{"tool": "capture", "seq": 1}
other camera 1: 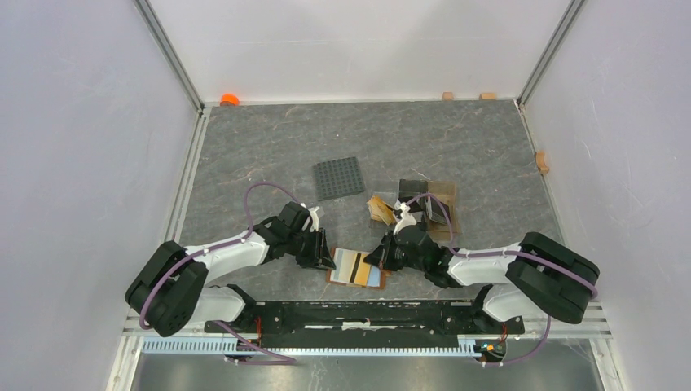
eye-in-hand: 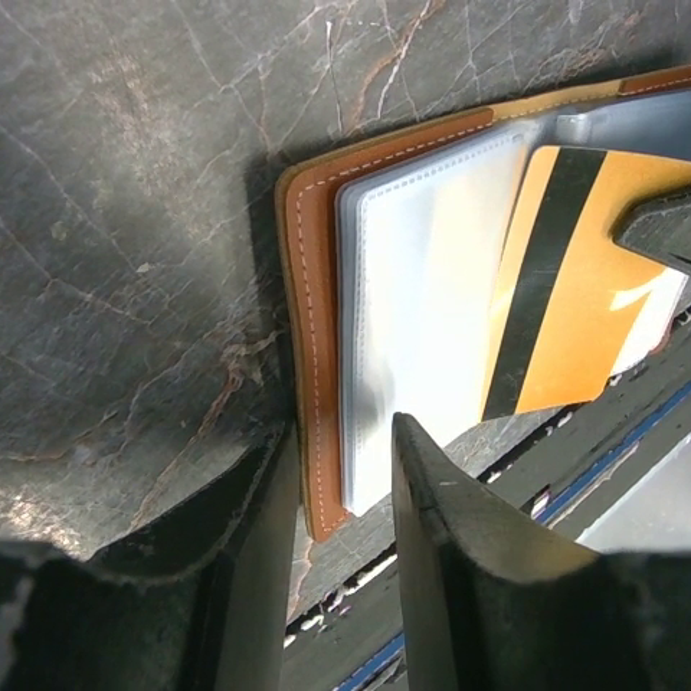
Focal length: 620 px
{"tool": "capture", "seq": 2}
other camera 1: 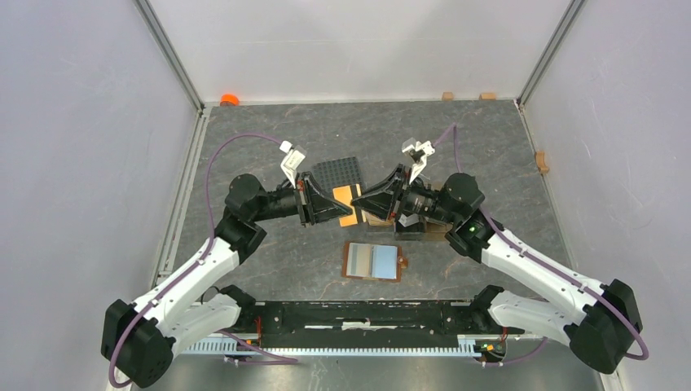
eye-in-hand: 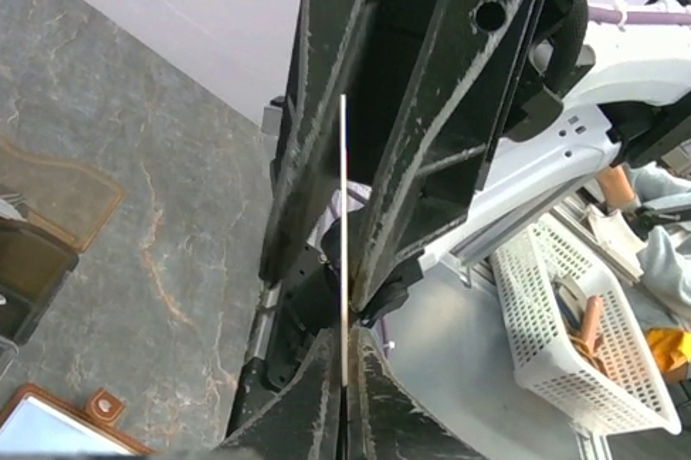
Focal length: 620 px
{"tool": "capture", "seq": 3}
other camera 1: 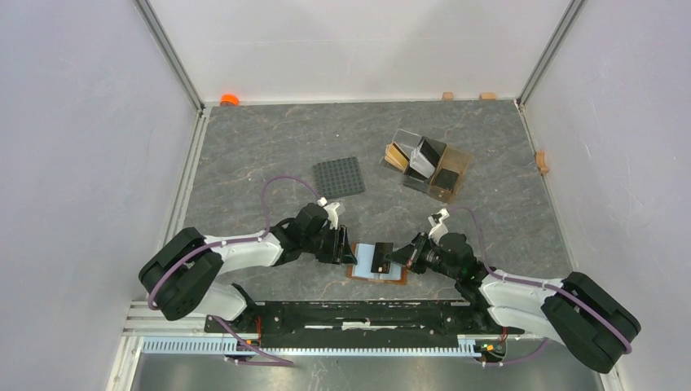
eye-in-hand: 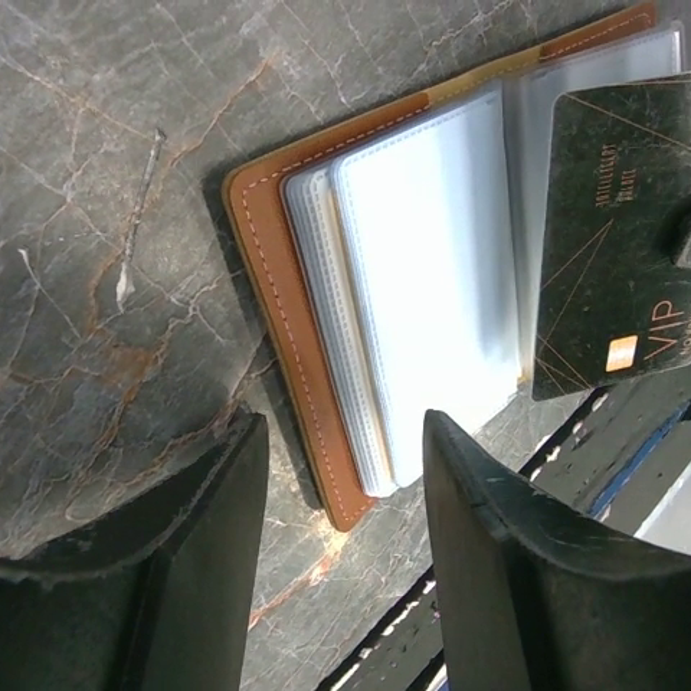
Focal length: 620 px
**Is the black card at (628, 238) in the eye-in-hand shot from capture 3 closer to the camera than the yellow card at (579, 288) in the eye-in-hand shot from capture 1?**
yes

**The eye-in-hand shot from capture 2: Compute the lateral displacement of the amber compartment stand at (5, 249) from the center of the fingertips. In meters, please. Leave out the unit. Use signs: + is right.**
-0.223

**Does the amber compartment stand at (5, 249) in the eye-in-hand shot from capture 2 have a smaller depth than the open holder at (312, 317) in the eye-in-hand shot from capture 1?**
no

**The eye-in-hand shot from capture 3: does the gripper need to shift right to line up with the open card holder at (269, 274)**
no

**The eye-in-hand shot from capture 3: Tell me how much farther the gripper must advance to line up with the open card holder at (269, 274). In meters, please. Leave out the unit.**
0.015

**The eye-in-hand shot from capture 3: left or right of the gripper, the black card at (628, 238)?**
right

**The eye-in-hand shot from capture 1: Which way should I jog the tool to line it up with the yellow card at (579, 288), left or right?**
right

